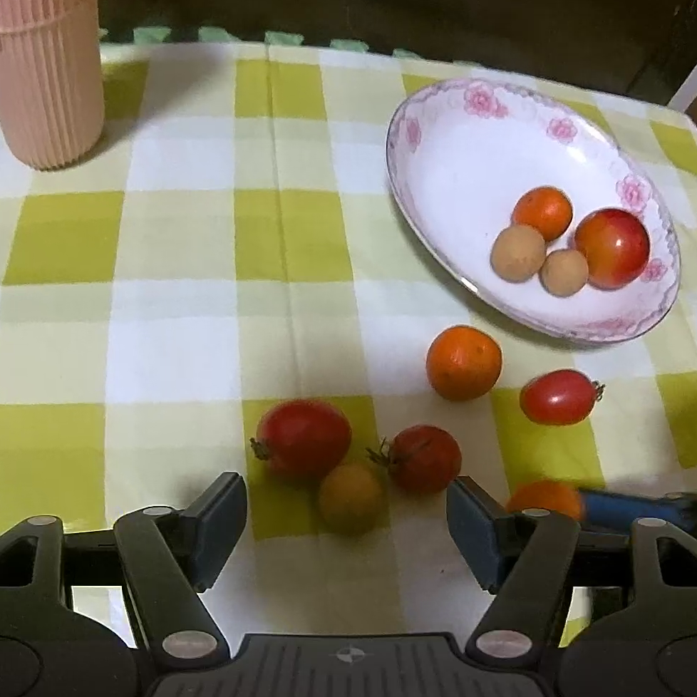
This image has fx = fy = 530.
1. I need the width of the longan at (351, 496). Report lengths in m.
0.026 metres
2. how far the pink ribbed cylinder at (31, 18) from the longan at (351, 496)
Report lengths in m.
0.228 metres
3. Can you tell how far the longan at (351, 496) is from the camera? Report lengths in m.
0.186 metres
